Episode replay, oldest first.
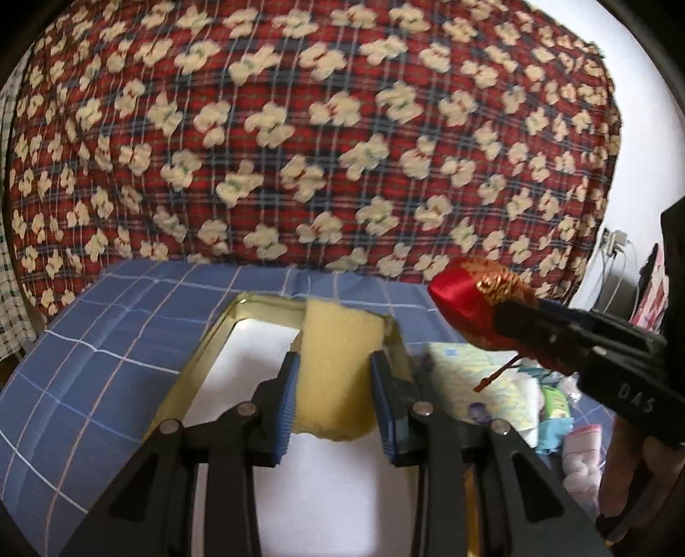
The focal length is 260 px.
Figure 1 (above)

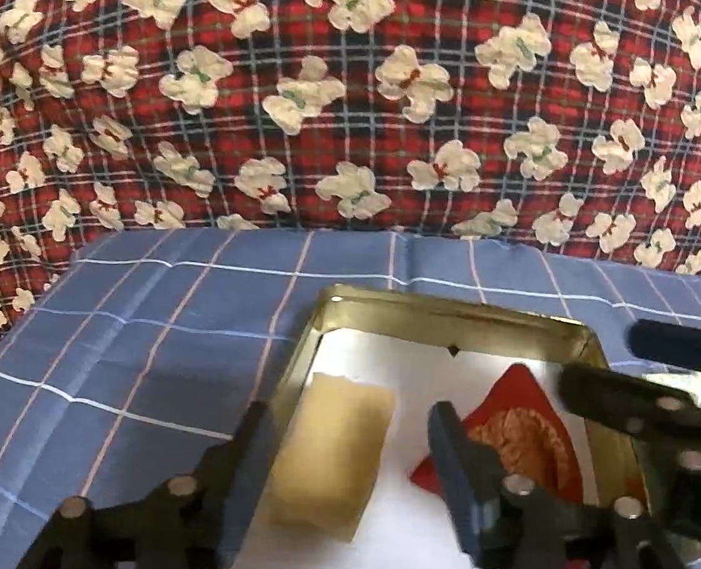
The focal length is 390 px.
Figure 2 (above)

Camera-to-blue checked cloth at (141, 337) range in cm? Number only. 28.1
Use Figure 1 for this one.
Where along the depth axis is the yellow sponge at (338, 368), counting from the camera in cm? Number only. 11.2
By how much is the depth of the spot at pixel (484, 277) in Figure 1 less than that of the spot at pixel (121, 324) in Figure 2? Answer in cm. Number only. 16.5
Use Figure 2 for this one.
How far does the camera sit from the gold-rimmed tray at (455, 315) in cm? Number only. 26.1
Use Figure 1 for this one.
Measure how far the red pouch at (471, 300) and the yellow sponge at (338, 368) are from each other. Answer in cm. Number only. 8.0
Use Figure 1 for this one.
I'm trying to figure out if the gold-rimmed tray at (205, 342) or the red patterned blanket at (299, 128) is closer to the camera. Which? gold-rimmed tray
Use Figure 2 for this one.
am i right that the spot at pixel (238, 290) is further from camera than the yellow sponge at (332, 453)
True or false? true
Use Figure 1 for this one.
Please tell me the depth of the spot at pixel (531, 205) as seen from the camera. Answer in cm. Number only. 46.1
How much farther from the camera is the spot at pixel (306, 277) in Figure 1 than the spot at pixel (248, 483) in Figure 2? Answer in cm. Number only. 38.6
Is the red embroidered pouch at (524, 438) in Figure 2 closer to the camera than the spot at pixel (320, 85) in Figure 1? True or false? true
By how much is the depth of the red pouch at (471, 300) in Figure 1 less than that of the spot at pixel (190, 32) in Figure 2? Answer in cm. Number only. 15.8
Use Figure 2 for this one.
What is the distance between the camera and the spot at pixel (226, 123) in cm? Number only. 34.9
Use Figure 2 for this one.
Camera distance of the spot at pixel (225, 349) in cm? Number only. 27.7
